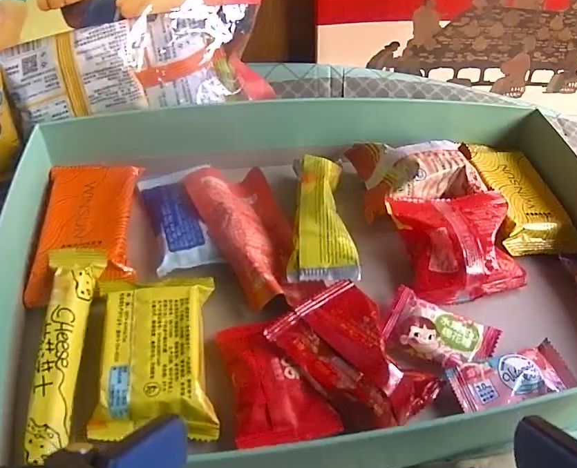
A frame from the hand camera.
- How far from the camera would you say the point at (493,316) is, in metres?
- 0.292 metres
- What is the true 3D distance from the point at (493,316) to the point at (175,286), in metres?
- 0.187 metres
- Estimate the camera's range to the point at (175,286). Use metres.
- 0.272 metres
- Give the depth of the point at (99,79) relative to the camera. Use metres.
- 0.328 metres
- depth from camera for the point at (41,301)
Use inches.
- 10.8 inches
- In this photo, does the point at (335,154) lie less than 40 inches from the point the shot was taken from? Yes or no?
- Yes
